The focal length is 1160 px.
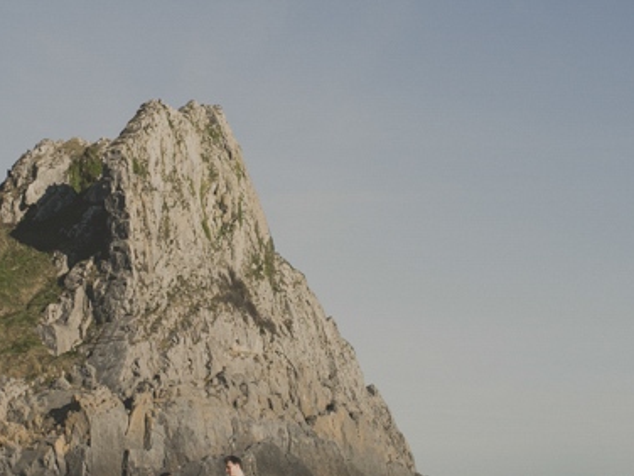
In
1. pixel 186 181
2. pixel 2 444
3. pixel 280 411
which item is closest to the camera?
pixel 2 444

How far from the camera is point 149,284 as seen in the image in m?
60.1

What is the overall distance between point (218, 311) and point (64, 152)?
2241 centimetres

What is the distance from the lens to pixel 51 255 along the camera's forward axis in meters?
66.0

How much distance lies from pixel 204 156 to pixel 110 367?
1958 centimetres

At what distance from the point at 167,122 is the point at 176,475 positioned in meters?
26.5

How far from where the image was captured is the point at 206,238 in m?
65.6

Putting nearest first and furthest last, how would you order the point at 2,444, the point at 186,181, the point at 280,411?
the point at 2,444, the point at 280,411, the point at 186,181

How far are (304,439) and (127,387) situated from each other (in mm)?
8582

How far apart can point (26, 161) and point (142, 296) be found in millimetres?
20763

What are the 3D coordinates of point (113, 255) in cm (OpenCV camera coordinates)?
(-1083, 95, 6102)

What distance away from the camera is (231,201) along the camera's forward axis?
69544 mm

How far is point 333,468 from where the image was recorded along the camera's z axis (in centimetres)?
5472

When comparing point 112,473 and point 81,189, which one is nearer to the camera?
point 112,473

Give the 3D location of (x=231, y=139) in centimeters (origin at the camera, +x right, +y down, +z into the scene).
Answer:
(-544, -628, 7348)

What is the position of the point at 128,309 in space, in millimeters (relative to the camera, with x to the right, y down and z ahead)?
(-9565, 3654, 58311)

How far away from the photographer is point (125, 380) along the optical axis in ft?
175

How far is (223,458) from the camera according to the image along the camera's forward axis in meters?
48.8

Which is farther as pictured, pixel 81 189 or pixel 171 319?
pixel 81 189

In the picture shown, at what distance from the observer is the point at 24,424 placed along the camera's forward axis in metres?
49.3

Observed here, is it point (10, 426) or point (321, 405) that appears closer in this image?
point (10, 426)

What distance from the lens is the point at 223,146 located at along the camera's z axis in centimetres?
7232

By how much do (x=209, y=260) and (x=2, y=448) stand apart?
2063 centimetres
